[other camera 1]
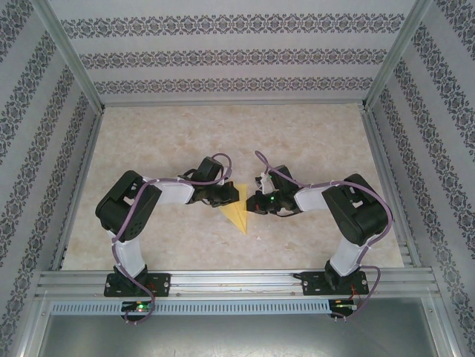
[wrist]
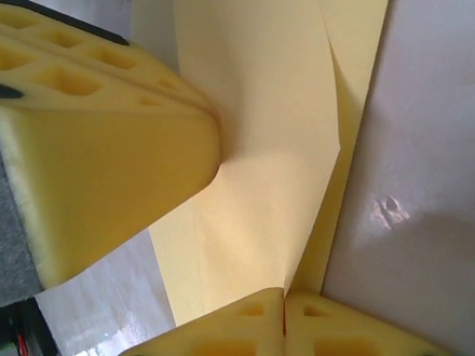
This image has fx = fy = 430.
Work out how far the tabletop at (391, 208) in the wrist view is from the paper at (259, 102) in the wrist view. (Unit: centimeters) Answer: 3.7 centimeters
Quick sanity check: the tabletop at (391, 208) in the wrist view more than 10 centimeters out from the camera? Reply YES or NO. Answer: NO
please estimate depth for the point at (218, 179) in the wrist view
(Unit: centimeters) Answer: 11.0 centimeters
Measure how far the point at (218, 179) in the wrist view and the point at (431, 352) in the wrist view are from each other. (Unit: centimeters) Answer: 6.3 centimeters
